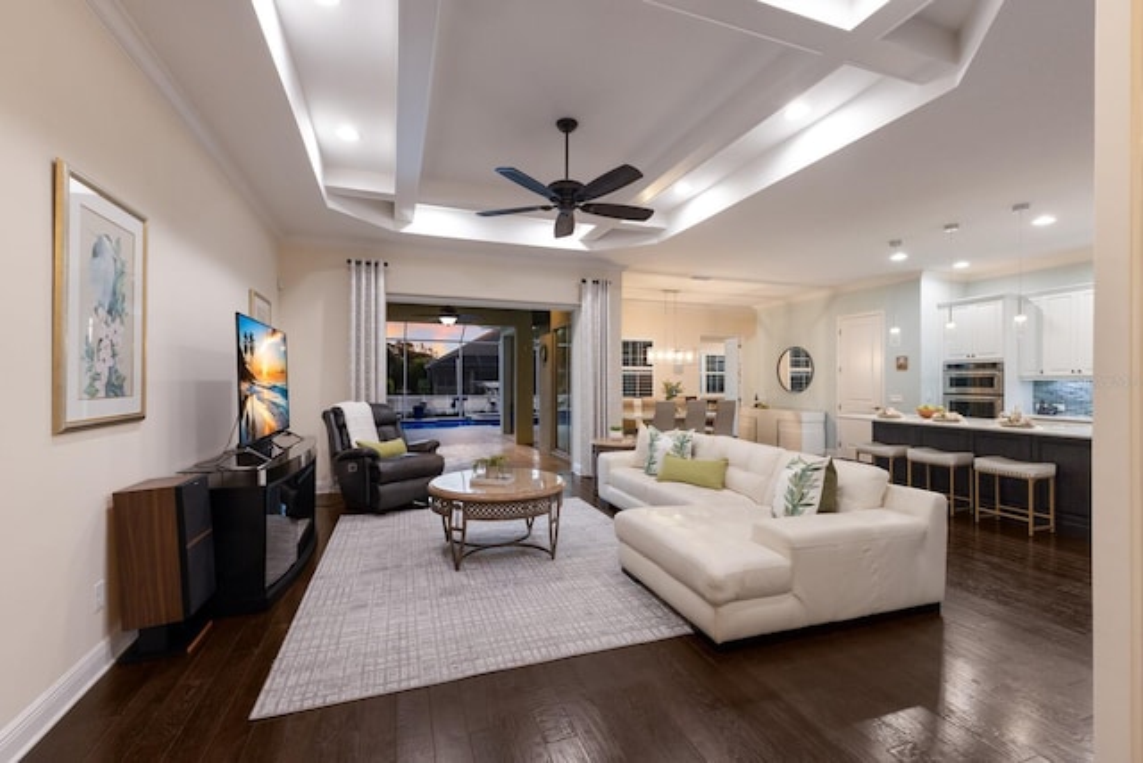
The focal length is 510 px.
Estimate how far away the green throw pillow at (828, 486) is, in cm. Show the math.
Edges: (832, 458), (823, 513)
Real size ≈ 31.9 cm
Apparent size = √((832 - 823)² + (513 - 458)²) = 56 px
Depth = focal length · real size / apparent size = 510 · 31.9 / 56 = 290.5 cm
